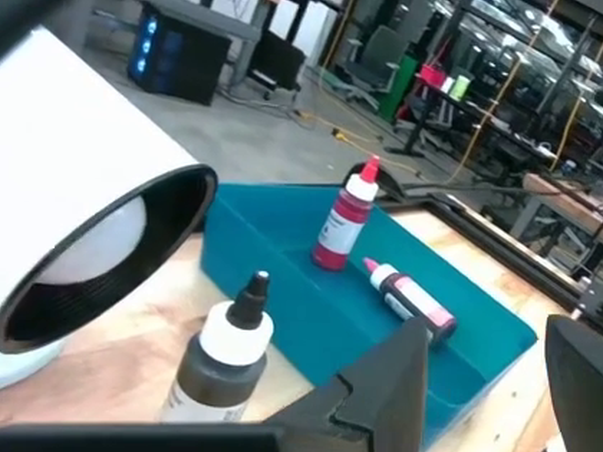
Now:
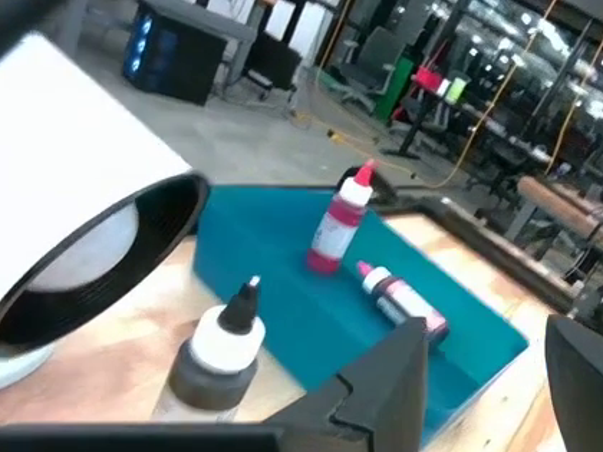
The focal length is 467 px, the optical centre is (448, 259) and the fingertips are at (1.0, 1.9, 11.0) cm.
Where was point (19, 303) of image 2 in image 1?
[29, 296]
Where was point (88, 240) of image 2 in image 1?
[97, 232]
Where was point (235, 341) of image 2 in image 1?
[243, 336]
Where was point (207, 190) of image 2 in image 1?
[215, 184]
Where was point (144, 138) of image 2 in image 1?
[150, 131]
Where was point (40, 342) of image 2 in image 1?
[49, 337]
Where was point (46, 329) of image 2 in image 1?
[55, 324]
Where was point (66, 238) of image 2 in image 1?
[76, 228]
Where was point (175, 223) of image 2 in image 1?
[184, 216]
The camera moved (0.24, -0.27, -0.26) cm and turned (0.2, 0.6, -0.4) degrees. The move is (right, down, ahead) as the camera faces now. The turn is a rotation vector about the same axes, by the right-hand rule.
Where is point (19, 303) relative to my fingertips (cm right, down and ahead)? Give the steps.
Match in image 1: (29, 296)
Lens distortion: small
Without the rotation = (29, 296) rotated by (-0.2, -0.6, 0.4) degrees = (20, 295)
Parallax in y = 295 - 303 = -8 px, too small to triangulate
Depth ~ 17.8 cm
Right of the camera ~ -16.6 cm
Down from the camera ~ 1.7 cm
From the fingertips = (right, down, depth) - fingertips = (-16.6, 1.7, 17.8) - (1.0, 1.9, 11.0) = (-17.6, -0.2, 6.8) cm
If I closed now, would that point be between the fingertips? no
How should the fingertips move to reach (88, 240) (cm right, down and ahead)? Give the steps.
Match in image 1: (97, 232)
Lens distortion: small
Without the rotation = (97, 232) rotated by (-0.2, -0.6, 0.4) degrees = (90, 231)
Parallax in y = 231 - 240 = -9 px, too small to triangulate
Depth ~ 18.9 cm
Right of the camera ~ -14.8 cm
Down from the camera ~ -0.8 cm
From the fingertips = (right, down, depth) - fingertips = (-14.8, -0.8, 18.9) - (1.0, 1.9, 11.0) = (-15.8, -2.7, 7.9) cm
If I closed now, would that point be between the fingertips? no
